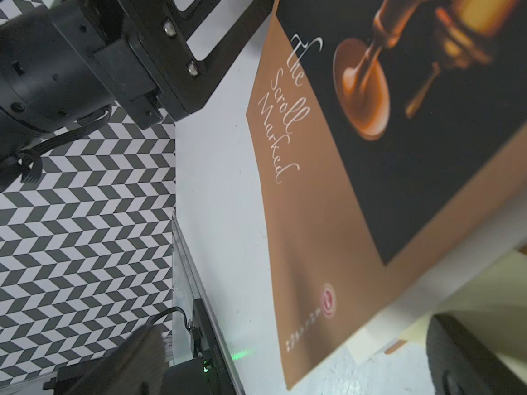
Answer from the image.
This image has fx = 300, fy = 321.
Horizontal move in the image needed to bring the pale yellow sticky note at [499, 309] to the book at [404, 111]: left.
Toward the book at [404, 111], the pale yellow sticky note at [499, 309] must move in the image in this vertical direction: up.
